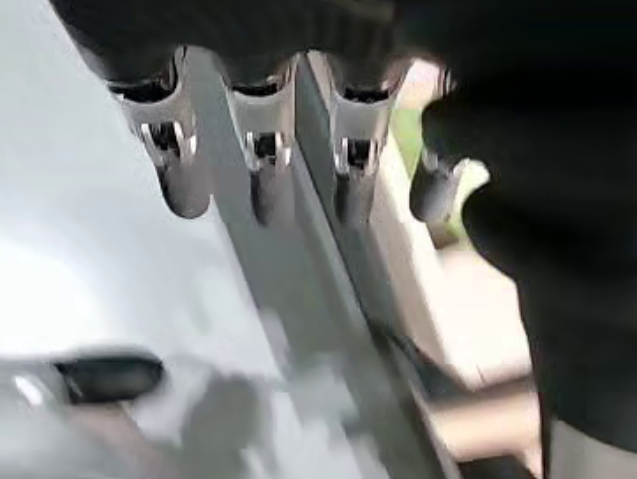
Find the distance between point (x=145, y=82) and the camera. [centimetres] 12.4 centimetres
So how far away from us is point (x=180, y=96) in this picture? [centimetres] 13.7 centimetres
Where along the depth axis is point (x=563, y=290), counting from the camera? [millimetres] 63 millimetres
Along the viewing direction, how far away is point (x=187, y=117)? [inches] 6.0 inches
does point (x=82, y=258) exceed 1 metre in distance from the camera no
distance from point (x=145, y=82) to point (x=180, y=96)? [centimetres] 1.4 centimetres
